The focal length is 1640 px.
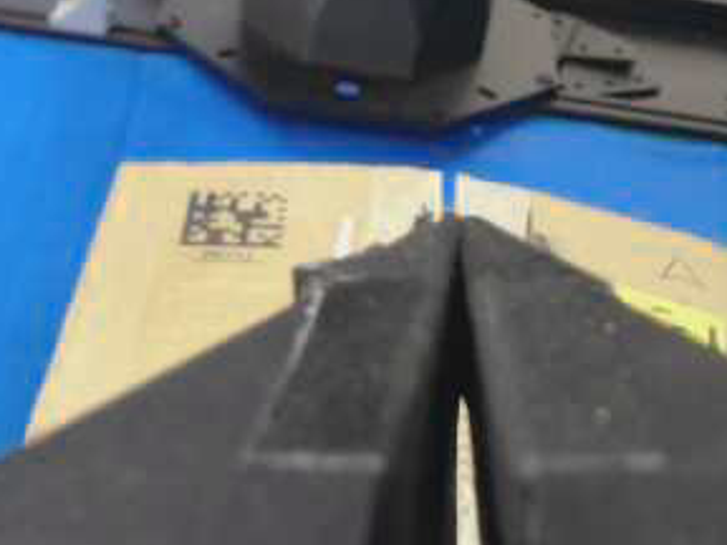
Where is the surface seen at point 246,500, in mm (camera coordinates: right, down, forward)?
(-7, 13, 96)

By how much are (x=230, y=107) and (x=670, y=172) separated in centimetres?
22.0

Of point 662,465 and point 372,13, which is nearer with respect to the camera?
point 662,465

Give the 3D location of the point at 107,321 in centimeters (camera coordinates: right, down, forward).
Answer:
(-6.9, 1.3, 45.0)

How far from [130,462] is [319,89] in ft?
2.27

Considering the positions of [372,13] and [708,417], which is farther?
[372,13]

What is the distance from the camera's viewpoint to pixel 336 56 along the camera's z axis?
2.604 feet

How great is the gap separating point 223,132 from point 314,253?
0.955 feet

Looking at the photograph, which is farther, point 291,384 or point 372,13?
point 372,13

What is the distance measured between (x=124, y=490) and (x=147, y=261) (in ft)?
1.27

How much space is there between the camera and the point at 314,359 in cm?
11.6

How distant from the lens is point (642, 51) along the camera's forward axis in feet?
3.08

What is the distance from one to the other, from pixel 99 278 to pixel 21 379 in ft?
0.47

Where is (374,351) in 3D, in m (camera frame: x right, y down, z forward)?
(0.001, 0.006, 0.115)

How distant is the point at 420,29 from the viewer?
0.79 metres

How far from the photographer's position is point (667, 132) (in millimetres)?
846

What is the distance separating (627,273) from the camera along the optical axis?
50.8 cm

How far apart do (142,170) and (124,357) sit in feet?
0.34

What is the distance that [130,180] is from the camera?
1.705 feet

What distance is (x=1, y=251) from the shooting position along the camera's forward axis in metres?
0.66

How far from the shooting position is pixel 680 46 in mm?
955
